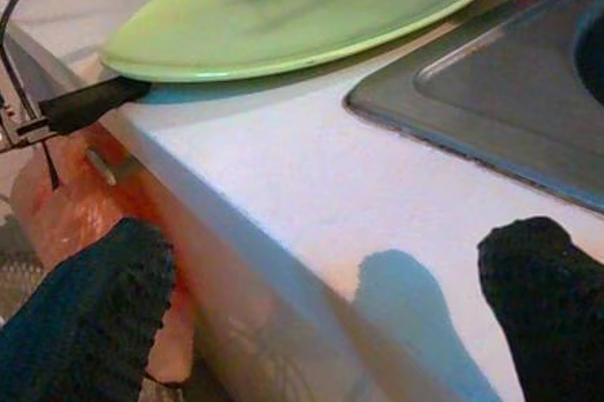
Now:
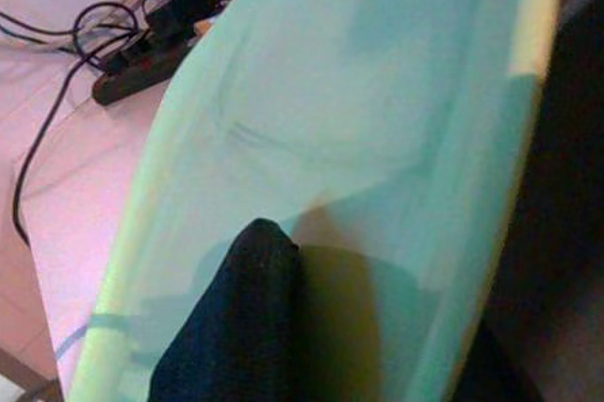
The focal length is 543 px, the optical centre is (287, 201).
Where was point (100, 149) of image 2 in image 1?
out of view
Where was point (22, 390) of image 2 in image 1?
out of view
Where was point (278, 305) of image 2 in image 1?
on the gripper
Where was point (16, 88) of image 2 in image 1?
out of view
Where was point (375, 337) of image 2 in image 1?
on the gripper
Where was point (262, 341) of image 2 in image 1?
on the gripper
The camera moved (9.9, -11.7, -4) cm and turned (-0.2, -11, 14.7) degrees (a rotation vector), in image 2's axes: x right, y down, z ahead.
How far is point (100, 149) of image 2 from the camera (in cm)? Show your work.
Match in image 1: out of view, so can't triangulate
Depth by eye ~ 60.0 cm
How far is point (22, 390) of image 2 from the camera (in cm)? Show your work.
Match in image 1: out of view, so can't triangulate
Depth by eye ~ 92.4 cm
